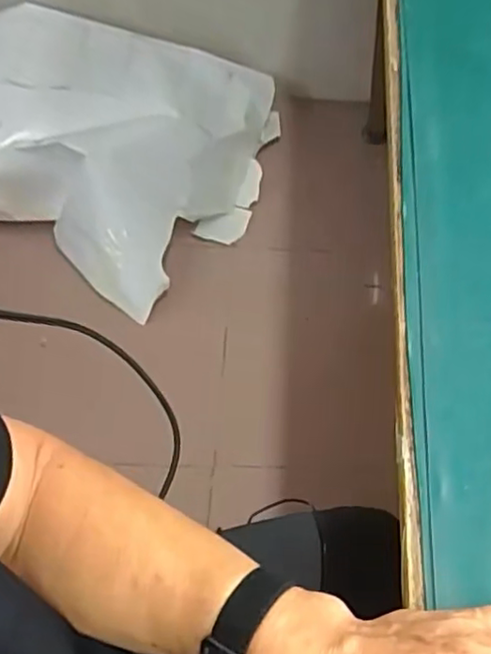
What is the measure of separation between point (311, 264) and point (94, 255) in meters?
0.449

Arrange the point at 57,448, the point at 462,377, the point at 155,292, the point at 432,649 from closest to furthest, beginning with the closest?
the point at 432,649, the point at 57,448, the point at 462,377, the point at 155,292

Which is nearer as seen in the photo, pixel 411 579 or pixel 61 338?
pixel 411 579

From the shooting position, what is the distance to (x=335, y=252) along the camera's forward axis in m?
1.462

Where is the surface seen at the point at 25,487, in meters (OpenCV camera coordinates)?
(-0.109, 0.086, 0.344)

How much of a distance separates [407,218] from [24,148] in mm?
1027

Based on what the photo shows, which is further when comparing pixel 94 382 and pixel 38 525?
pixel 94 382

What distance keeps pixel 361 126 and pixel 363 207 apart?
17.4 centimetres

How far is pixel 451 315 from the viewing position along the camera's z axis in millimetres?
437

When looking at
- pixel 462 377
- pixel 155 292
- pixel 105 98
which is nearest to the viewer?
pixel 462 377

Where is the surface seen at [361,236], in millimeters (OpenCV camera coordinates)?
(275, -193, 1476)

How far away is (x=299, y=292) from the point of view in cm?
146.9

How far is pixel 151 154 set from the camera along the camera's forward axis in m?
1.360

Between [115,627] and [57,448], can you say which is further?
[57,448]

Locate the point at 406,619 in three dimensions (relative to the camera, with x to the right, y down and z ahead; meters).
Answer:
(0.087, 0.159, 0.313)

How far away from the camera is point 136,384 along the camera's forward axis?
1362 millimetres

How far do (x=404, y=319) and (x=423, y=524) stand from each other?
0.476 ft

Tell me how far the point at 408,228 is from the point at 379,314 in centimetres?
97.2

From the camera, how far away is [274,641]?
296mm

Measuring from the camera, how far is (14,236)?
4.985 feet

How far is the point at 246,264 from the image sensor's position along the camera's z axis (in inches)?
57.59

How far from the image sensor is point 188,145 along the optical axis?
1.400 m

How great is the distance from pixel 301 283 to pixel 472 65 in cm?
90.1
